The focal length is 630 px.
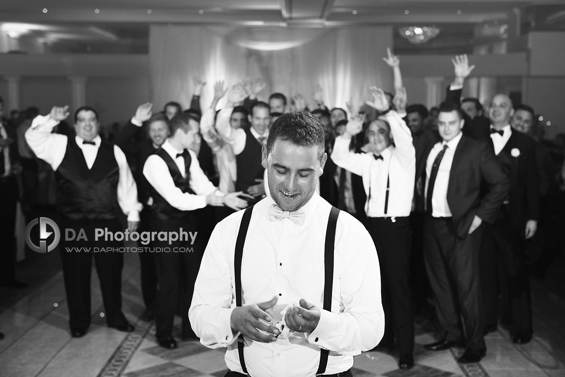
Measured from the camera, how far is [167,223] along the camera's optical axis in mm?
4039

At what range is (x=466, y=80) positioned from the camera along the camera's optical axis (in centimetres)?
1129

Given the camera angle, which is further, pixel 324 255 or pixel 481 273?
pixel 481 273

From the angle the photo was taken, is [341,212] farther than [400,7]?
No

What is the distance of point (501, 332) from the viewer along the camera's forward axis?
4.38m

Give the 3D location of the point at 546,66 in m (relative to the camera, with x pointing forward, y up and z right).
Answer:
(9.81, 1.91, 4.13)

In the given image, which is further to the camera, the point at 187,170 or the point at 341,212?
the point at 187,170

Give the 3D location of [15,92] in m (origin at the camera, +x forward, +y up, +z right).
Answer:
(13.35, 2.04, -5.68)

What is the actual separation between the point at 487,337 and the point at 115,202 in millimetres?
2695

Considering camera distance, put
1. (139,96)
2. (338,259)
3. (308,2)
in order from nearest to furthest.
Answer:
(338,259) → (308,2) → (139,96)

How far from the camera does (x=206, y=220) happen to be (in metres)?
4.52

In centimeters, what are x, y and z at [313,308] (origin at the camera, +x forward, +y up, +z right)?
(149, -29, 7)

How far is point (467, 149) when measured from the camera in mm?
3785

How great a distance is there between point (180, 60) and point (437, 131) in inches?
271

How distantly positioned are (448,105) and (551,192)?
336cm

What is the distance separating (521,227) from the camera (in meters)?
4.29

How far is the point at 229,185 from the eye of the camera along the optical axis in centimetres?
468

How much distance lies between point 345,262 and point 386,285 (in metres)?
2.34

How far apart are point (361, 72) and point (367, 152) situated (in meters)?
6.59

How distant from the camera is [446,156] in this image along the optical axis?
3.85 metres

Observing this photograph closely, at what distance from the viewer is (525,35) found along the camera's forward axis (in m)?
9.75

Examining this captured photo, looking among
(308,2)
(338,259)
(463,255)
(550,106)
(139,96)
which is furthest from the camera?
(139,96)

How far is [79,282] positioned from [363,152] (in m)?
2.10
